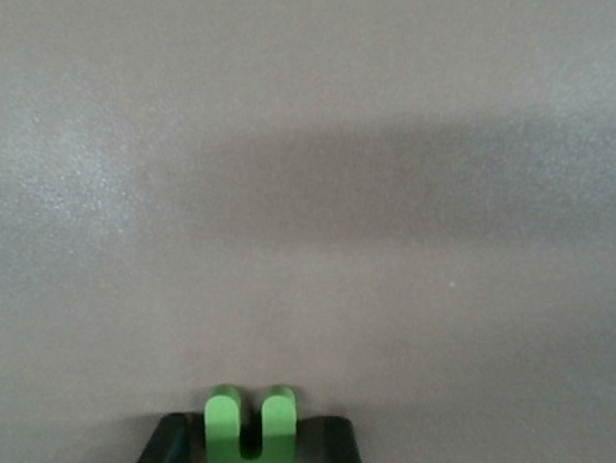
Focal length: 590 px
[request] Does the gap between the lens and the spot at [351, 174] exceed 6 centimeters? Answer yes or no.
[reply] Yes.
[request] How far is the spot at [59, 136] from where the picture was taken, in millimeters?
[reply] ~148 millimeters.
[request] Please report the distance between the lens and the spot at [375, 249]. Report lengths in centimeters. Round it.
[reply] ~15 centimeters.
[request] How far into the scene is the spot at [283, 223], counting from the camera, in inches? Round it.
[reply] ~6 inches.
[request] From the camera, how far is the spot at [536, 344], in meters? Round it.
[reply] ~0.15 meters.
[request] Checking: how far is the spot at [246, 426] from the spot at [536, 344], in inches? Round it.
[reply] ~3 inches.
